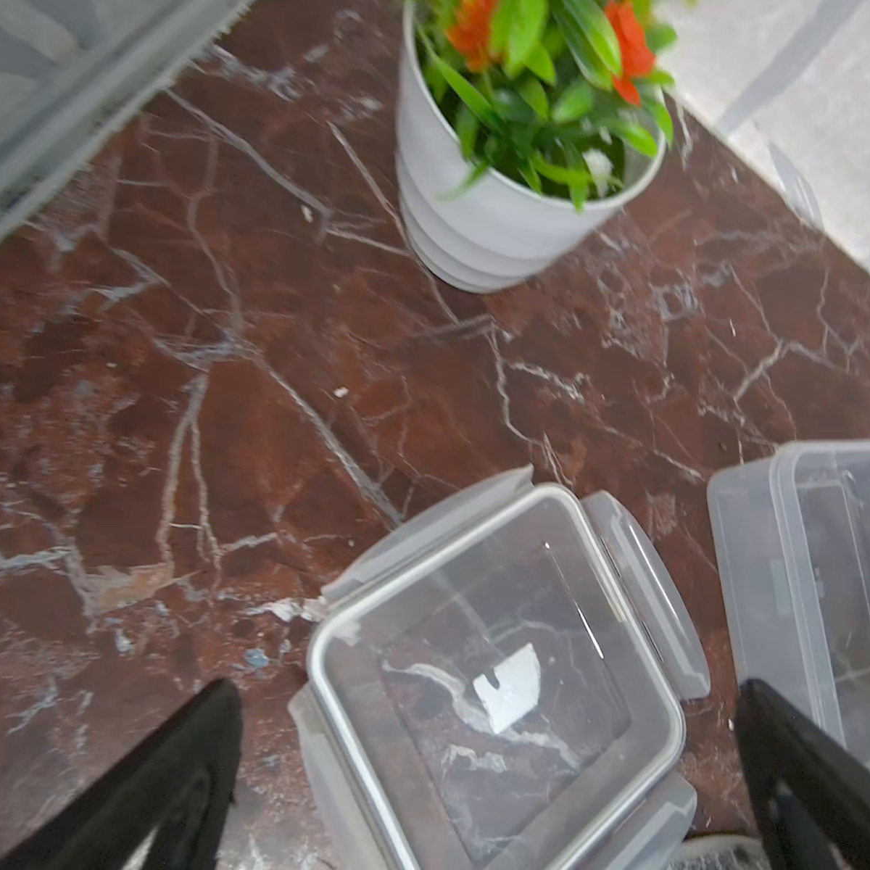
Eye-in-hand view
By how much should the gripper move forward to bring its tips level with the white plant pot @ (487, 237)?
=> Approximately 7 inches.
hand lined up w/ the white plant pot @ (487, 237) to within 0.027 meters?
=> No.
